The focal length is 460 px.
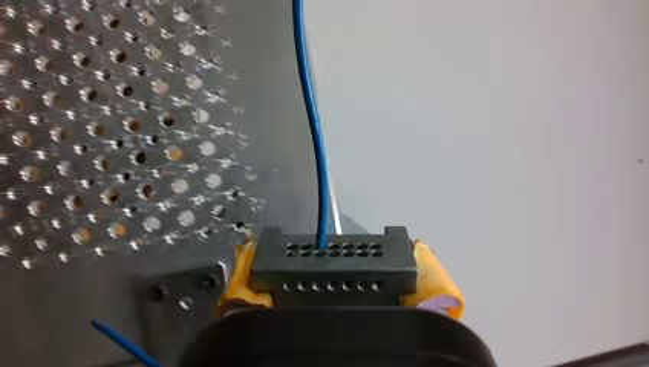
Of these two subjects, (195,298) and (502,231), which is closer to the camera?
(195,298)

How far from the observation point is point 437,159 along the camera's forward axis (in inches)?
12.75

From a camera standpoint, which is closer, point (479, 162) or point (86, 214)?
point (86, 214)

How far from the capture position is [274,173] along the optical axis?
11.41 inches

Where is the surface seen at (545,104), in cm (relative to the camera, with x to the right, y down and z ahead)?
(15.7, -6.6, 33.2)

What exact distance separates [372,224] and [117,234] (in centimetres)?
16.3

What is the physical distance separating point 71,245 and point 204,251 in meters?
0.07

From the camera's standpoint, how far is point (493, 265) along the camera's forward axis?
1.121 feet

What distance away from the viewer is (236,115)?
0.932ft

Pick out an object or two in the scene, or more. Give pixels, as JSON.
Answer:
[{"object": "connector", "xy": [334, 259]}, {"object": "cable", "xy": [309, 115]}]

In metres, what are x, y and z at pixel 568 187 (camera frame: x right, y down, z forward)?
(0.180, -0.007, 0.344)

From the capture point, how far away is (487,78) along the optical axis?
322 mm

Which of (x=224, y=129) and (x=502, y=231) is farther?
(x=502, y=231)

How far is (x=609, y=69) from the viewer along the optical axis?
344mm

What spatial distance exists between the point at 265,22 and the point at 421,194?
0.15 metres

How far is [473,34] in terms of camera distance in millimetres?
316

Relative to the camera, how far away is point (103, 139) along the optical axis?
0.27 m
